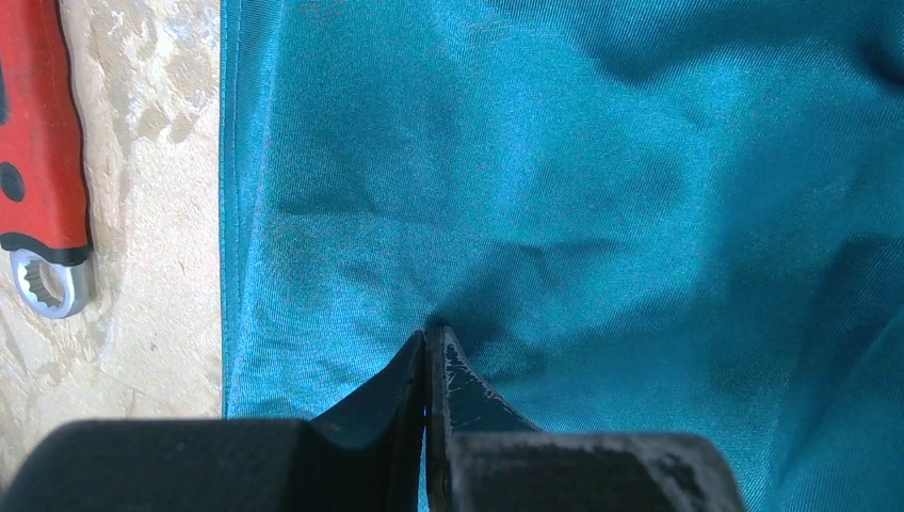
To be in line with the cloth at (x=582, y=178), the fingertips should slide 4.1 cm to the right.
From the lens, the red-handled wrench is about 16.9 cm away.
The lateral move that lines the hand up with the red-handled wrench is 14.6 cm to the left.
Looking through the camera, the cloth is about 12.4 cm away.
